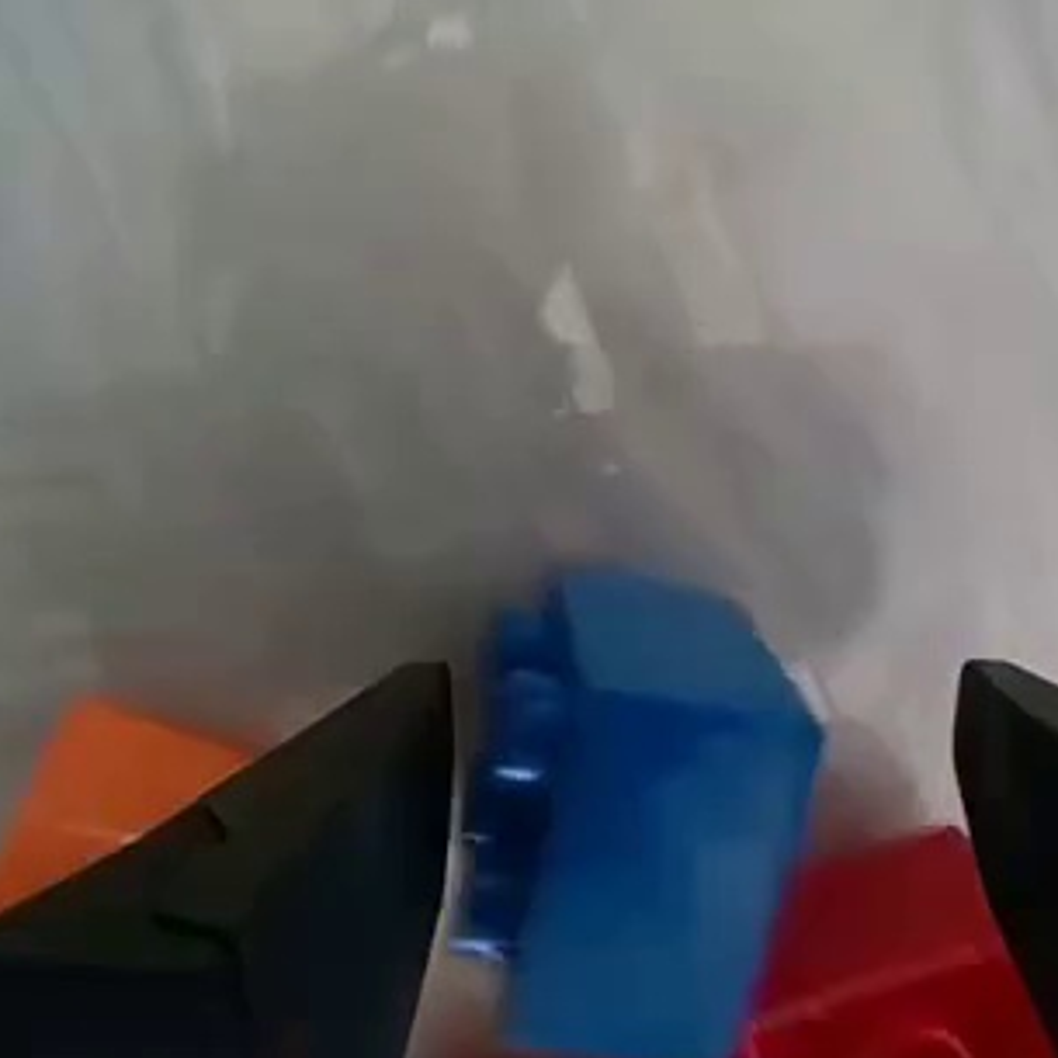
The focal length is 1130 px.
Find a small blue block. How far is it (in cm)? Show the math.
Position in the image: (650, 730)
Endpoints: (473, 796), (795, 845)
Span in the image = √((795 - 473)² + (845 - 796)²) = 326 px
True span ≈ 2.7 cm
Distance = focal length · true span / span in the image = 1130 · 2.7 / 326 = 9.4 cm
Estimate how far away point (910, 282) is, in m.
0.11
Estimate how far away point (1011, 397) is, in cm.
11.7
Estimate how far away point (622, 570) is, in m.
0.11
